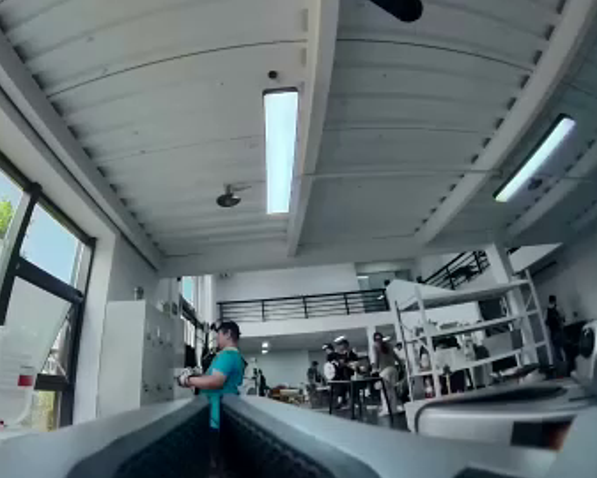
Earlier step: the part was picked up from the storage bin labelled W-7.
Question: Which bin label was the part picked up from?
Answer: The part was picked up from the bin labelled W-7.

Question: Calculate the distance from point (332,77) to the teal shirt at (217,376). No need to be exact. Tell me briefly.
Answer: About 2.3 m, straight-line.

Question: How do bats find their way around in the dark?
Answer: Many bats use echolocation, making high-pitched calls and listening for the echoes.

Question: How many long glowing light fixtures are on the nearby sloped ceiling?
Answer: Two

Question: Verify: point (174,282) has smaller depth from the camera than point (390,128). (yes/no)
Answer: No.

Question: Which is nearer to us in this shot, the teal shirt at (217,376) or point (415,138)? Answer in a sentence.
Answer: That's the teal shirt at (217,376).

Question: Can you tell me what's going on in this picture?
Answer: Seen from low down, a large bright workshop-like room has a person standing near lockers on the left, more people around a table further back, shelving on the right and an upper level with a railing.

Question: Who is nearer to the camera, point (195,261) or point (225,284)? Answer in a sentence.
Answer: That's point (195,261).

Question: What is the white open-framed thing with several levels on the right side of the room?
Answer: A shelving rack

